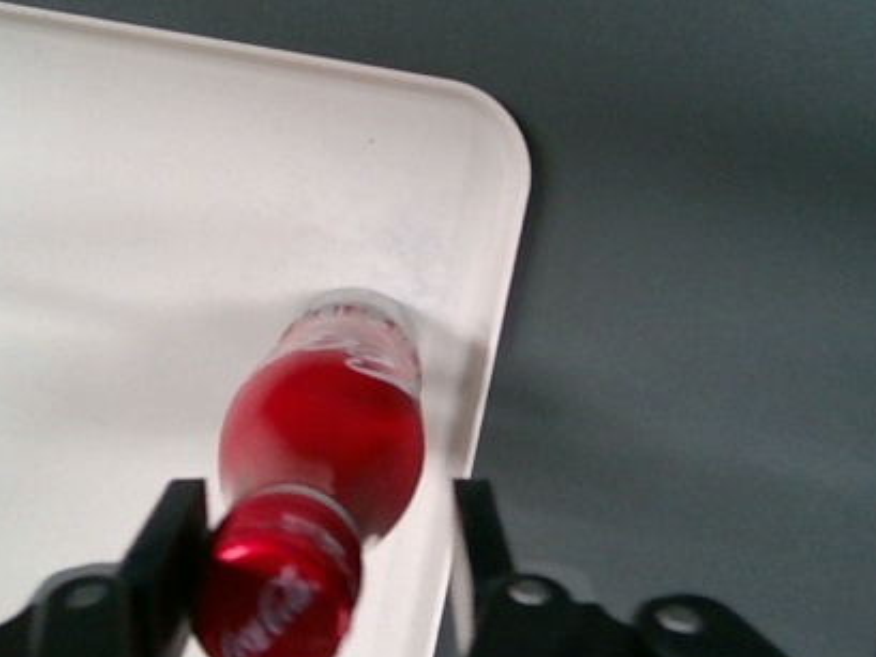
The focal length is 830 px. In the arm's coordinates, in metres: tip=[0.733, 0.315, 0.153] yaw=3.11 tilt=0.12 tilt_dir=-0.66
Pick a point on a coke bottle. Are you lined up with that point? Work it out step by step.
Coke bottle: pixel (320, 456)
Going straight down, the gripper lands at: (317, 521)
Error right in the picture ≈ -0.002 m
Error up in the picture ≈ 0.007 m
Picture right, in the arm's axes = (cos(yaw), sin(yaw)) = (cos(3.11), sin(3.11)) = (-1.000, 0.032)
Picture up, in the arm's axes = (-sin(yaw), cos(yaw)) = (-0.032, -1.000)
Move = error right × picture right + error up × picture up = -0.002 × (-1.000, 0.032) + 0.007 × (-0.032, -1.000) = (0.002, -0.007) m
Target = tip + move = (0.733, 0.315) + (0.002, -0.007) = (0.735, 0.308) m
Length of the move = √(0.002² + (-0.007)²) = 0.007 m
Lined up (within 0.02 m)? 0.007 < 0.02, so yes
